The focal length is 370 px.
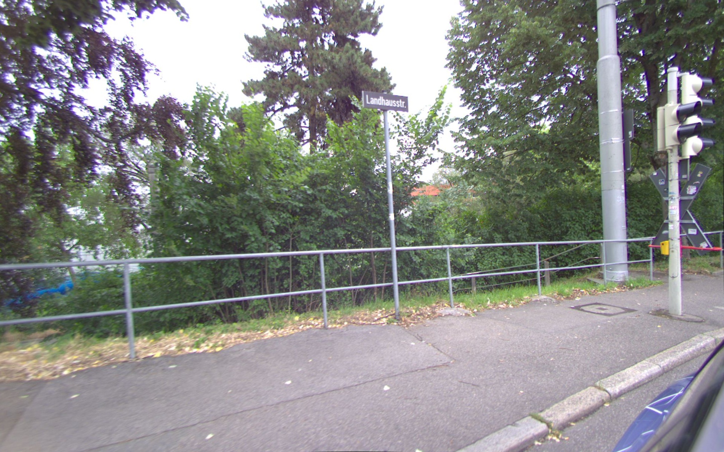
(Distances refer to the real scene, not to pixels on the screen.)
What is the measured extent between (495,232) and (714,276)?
16.6 ft

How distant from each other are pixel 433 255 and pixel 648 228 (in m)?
8.70

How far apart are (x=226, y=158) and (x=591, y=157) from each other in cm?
1074

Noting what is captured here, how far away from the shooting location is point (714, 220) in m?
12.3

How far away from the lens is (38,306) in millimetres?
8441

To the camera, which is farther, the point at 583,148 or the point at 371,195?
the point at 583,148

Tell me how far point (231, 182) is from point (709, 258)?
1281 cm

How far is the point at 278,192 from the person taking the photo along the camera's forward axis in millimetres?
5682

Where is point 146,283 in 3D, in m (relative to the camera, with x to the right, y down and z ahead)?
(-4.19, 1.19, 7.45)

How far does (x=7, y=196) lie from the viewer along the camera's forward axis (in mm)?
10963

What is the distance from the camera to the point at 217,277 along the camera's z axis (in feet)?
20.6

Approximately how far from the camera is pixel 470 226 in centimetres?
1279

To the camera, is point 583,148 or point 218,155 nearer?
point 218,155

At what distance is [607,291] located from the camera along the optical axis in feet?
23.1

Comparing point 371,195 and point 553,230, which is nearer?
point 371,195

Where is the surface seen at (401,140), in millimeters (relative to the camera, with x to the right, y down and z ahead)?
(786, -1409, 6731)

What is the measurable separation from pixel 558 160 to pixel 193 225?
1043 cm

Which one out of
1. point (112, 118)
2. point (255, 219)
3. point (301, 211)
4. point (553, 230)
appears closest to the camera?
point (255, 219)

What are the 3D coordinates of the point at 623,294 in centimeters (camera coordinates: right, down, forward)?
(477, 126, 670)

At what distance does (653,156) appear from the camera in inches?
414

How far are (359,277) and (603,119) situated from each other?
6135mm

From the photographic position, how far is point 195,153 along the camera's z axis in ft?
21.7

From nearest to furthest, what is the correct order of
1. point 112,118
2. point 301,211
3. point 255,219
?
point 255,219 → point 301,211 → point 112,118
